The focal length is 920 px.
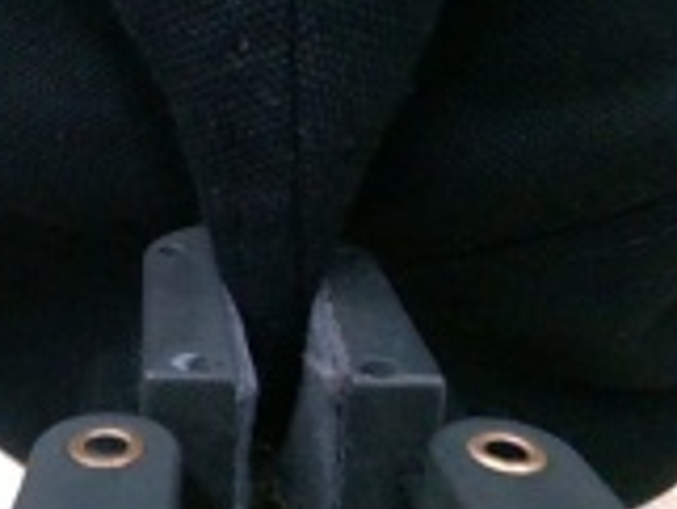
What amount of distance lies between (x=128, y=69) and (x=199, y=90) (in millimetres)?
15

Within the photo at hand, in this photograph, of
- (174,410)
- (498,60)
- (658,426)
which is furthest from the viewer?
(658,426)

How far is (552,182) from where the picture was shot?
99 millimetres

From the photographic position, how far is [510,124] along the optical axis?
3.81 inches

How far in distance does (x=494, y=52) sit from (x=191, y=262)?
0.037m

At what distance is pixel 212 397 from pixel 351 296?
1.9 centimetres

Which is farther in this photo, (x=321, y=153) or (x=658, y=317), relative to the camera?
(x=658, y=317)

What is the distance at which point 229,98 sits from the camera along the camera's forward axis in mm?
79

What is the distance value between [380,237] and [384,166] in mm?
10

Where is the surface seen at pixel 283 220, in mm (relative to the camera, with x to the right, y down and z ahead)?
(-5, -3, 84)

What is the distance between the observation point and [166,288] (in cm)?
8.7

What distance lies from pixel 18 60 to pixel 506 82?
50 mm

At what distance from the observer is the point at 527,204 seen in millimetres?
100

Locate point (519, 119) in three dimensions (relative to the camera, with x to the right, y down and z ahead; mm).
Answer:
(17, -14, 97)

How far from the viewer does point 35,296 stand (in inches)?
4.67

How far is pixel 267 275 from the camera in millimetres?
86

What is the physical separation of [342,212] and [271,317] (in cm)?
1.2

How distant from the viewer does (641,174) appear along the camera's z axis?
0.325 ft

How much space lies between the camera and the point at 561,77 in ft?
0.313

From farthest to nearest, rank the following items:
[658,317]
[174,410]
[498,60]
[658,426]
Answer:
[658,426] → [658,317] → [498,60] → [174,410]

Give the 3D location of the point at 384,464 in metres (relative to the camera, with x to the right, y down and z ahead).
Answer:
(0.003, 0.017, 0.078)

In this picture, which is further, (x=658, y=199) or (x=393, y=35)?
(x=658, y=199)

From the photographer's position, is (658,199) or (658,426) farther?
(658,426)
